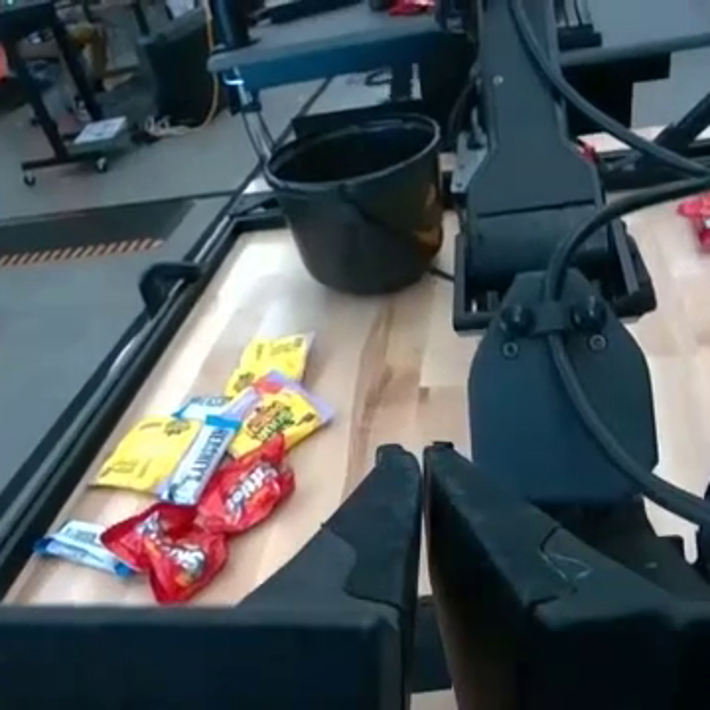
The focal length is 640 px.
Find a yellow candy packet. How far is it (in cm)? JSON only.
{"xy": [288, 413], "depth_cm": 51.9}
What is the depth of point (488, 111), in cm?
31.9
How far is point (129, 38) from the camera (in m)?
4.588
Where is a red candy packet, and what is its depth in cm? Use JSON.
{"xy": [253, 482], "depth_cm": 45.8}
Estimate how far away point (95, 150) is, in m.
4.040
